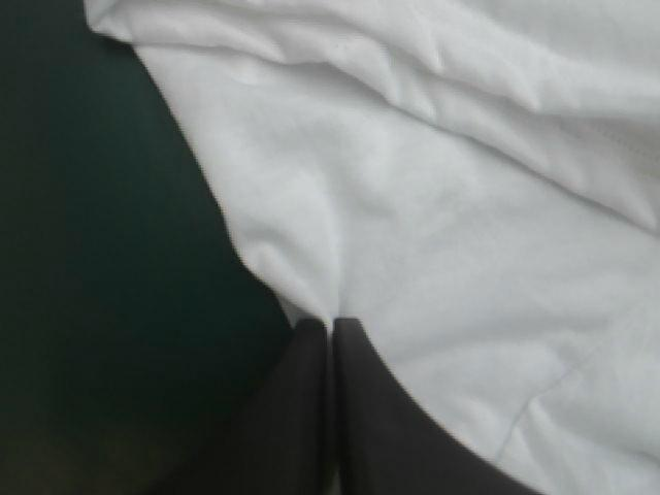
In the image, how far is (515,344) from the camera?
13.4cm

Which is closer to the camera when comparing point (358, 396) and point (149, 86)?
point (358, 396)

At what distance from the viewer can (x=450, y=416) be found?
13.1cm

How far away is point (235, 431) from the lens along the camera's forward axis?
0.243 ft

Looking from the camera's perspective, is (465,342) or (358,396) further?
(465,342)

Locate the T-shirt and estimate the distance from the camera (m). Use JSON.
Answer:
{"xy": [433, 206], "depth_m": 0.130}

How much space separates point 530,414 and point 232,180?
9.7 centimetres

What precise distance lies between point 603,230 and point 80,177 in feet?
0.437

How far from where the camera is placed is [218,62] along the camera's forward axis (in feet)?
0.407

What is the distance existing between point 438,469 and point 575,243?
0.304 ft

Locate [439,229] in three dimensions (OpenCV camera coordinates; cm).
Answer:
(2.9, 0.2, 13.1)

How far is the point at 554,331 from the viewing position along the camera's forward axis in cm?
13.5

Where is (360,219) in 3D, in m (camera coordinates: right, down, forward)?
(0.009, -0.001, 0.129)

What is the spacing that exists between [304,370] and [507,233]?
0.070 metres

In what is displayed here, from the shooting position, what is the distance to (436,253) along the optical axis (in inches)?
5.17

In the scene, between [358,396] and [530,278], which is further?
[530,278]

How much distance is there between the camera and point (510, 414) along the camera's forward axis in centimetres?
13.4

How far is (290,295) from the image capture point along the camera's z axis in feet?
0.411
